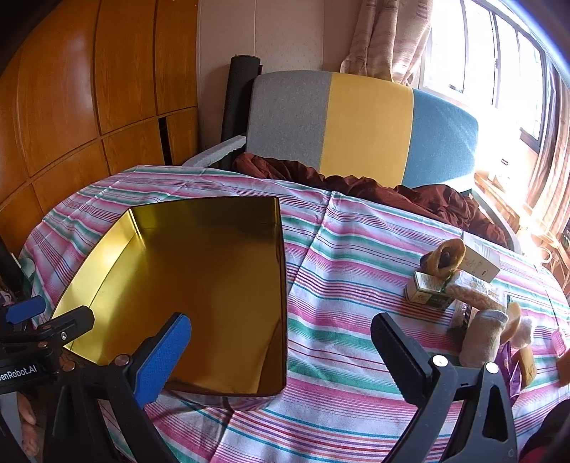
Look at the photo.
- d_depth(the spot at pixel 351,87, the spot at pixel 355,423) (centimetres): 46.7
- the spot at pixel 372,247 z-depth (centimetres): 32.6
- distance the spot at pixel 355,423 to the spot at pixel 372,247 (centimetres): 25.5
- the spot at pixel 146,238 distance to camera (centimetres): 30.3
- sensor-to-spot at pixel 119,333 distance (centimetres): 18.3
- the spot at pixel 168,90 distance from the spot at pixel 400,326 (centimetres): 113.5
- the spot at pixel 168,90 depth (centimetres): 69.7
